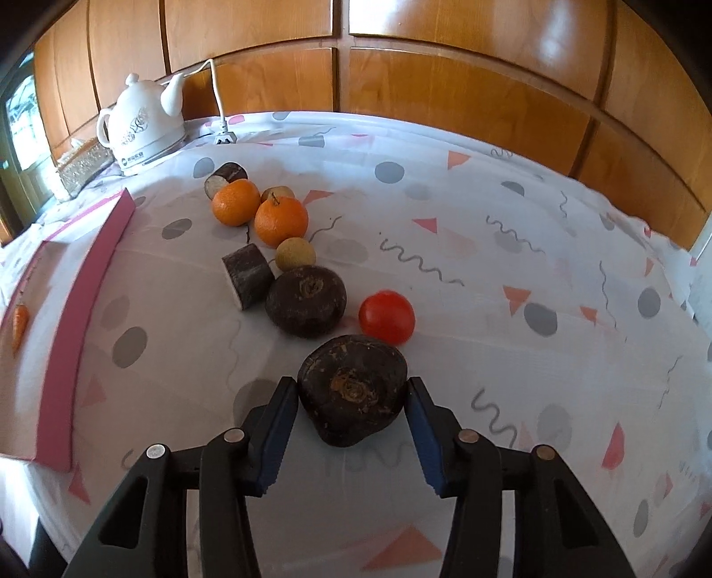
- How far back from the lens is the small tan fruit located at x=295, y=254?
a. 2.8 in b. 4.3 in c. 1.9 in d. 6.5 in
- d
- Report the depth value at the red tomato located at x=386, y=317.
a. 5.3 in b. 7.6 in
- a
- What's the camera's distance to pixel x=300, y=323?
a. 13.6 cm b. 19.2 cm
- a
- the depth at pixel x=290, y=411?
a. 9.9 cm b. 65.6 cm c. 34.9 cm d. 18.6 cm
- a
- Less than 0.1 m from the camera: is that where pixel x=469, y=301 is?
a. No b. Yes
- a
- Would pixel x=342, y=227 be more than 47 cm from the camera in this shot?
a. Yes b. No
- b
